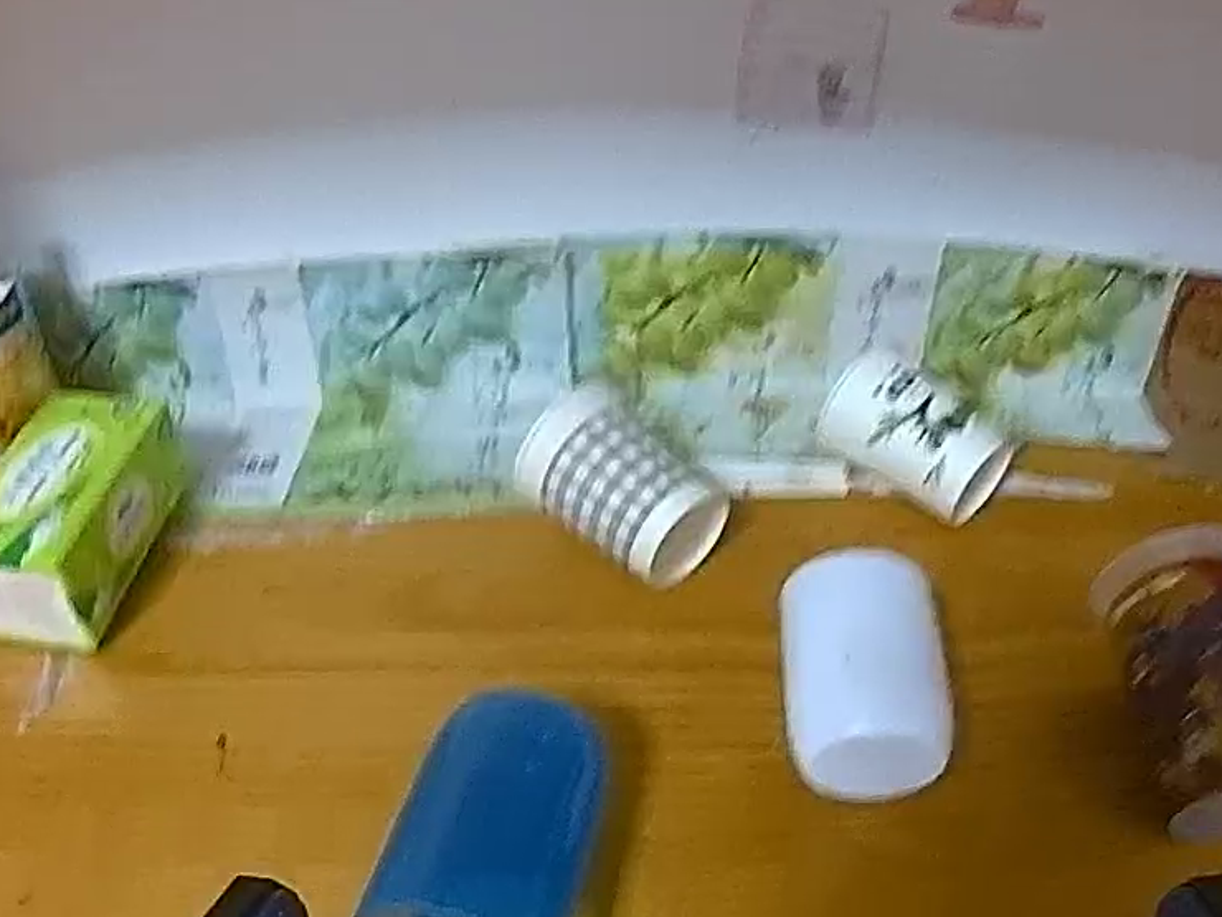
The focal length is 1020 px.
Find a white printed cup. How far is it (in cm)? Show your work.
Location: (915, 437)
Endpoints: (886, 482), (947, 385)
Apparent size = √((947 − 886)² + (482 − 385)²) = 115 px
Real size ≈ 5.9 cm
Depth = focal length × real size / apparent size = 1020 × 5.9 / 115 = 52.3 cm
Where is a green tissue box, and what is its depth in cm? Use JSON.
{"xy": [61, 517], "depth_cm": 40.1}
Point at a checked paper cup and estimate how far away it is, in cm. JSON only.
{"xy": [625, 486], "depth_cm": 44.8}
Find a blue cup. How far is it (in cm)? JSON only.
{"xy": [489, 845], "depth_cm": 31.1}
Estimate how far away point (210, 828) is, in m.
0.37
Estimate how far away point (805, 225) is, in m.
0.53
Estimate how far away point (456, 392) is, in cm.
58.0
